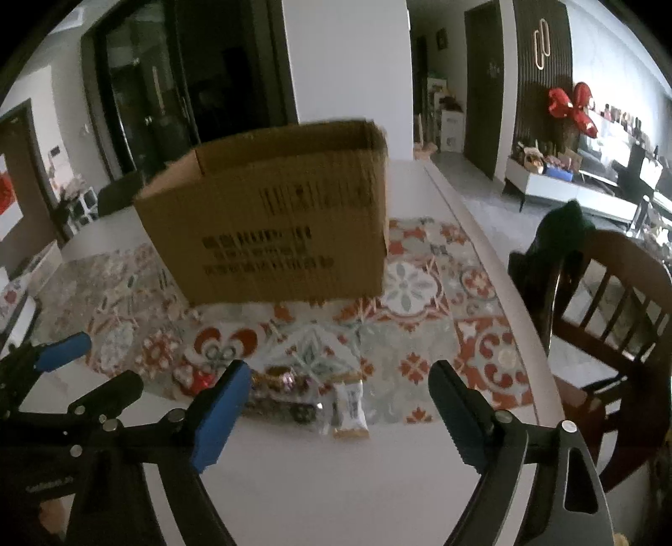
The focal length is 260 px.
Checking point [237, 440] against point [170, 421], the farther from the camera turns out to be point [237, 440].
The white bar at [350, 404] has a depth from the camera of 177 mm.
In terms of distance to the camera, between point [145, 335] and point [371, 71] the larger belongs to point [371, 71].
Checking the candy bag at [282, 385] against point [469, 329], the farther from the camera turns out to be point [469, 329].
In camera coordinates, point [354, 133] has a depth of 261 mm.
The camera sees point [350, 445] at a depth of 164 mm.
